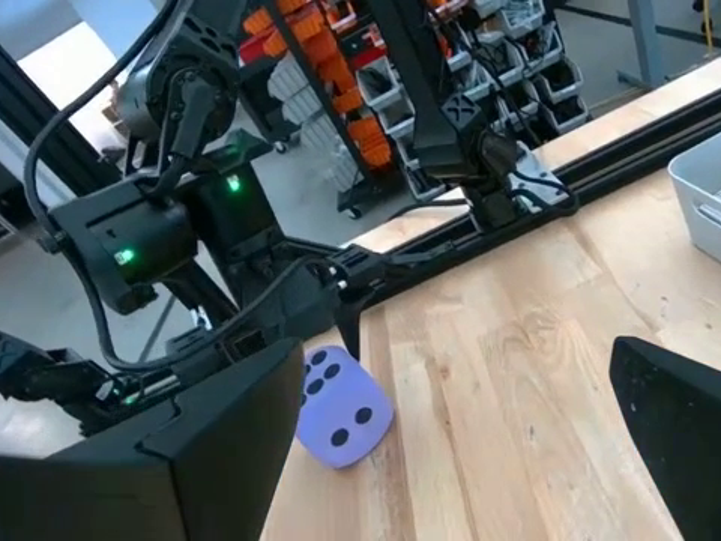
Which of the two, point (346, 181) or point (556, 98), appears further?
point (346, 181)

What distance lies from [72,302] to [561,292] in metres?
3.79

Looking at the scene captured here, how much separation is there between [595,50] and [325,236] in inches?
79.58

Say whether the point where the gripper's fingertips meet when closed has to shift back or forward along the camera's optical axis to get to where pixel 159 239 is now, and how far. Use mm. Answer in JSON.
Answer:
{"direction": "forward", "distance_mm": 223}

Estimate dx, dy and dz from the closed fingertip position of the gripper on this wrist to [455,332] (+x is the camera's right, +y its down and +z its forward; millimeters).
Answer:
(78, 46, 393)

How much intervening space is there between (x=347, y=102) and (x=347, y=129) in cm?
14.0

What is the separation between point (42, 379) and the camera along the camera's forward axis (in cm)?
63.3

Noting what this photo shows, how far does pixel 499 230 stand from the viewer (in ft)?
1.85

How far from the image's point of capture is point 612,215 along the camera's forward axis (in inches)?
20.14

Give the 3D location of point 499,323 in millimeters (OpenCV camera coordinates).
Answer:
(140, 54, 477)

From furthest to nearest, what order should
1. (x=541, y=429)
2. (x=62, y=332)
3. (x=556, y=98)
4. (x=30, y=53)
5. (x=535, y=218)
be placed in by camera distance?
1. (x=30, y=53)
2. (x=62, y=332)
3. (x=556, y=98)
4. (x=535, y=218)
5. (x=541, y=429)

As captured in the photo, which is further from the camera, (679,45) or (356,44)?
(679,45)

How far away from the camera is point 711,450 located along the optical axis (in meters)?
0.07

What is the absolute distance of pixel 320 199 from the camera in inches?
124.55

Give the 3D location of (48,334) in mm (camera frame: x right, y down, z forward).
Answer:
(-1992, 412, 3328)

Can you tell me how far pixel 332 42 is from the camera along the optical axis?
223.4 cm

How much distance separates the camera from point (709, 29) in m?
2.33

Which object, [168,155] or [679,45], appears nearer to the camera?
[168,155]

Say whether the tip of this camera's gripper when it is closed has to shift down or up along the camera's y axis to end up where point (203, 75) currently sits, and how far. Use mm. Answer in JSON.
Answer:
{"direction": "up", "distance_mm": 147}

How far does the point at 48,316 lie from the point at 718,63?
400.3cm

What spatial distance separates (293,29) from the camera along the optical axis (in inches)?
89.37

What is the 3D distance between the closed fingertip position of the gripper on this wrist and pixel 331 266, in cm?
27.4

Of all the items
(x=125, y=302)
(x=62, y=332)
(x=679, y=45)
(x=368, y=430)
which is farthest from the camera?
(x=62, y=332)

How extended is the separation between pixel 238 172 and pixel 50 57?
5.20 m

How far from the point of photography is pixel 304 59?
2.34m

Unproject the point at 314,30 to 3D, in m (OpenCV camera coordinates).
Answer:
(-0.201, -1.081, 2.223)

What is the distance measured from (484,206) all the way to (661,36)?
282.1 cm
